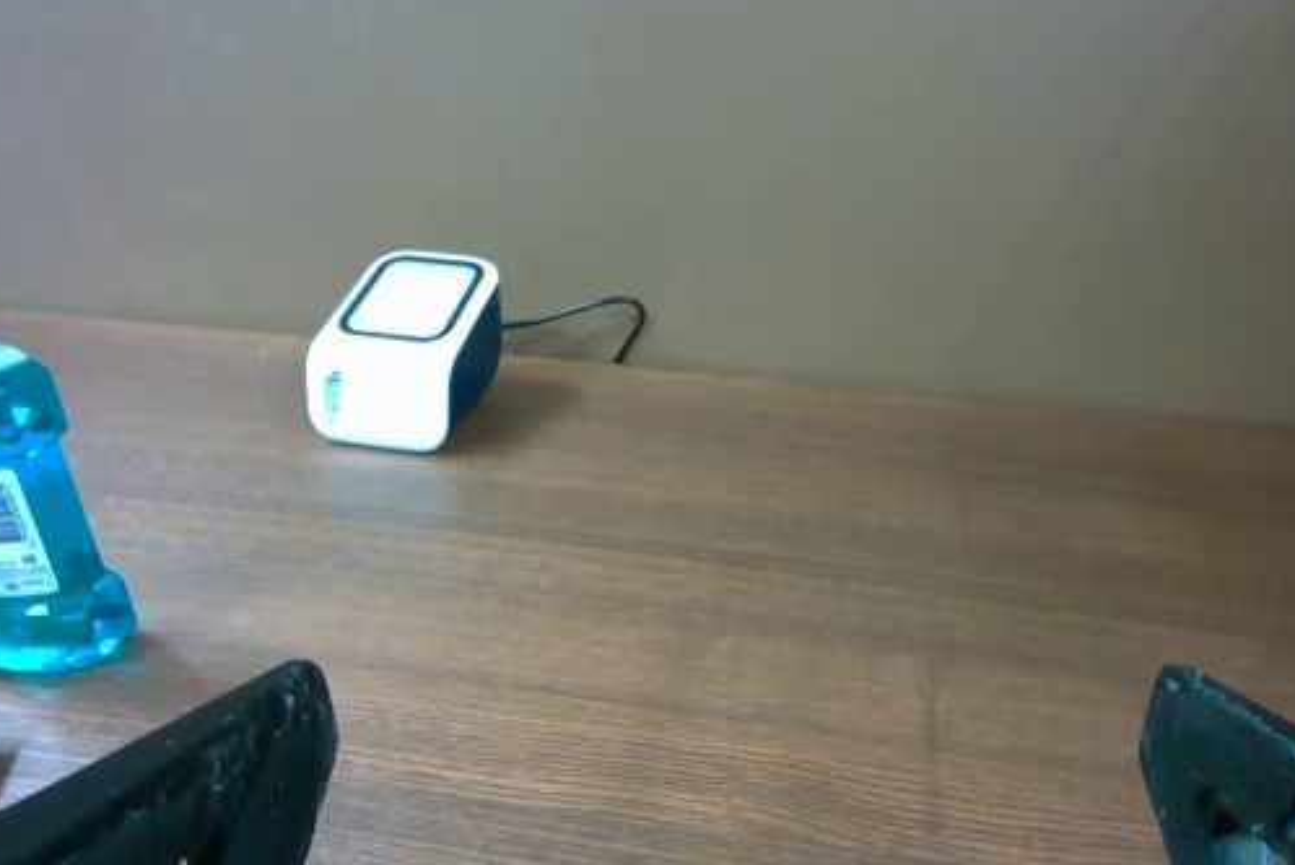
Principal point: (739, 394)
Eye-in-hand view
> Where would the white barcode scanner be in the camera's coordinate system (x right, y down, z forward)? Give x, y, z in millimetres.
[-198, -27, 494]
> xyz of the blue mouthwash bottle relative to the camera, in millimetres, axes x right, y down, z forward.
[-275, 81, 321]
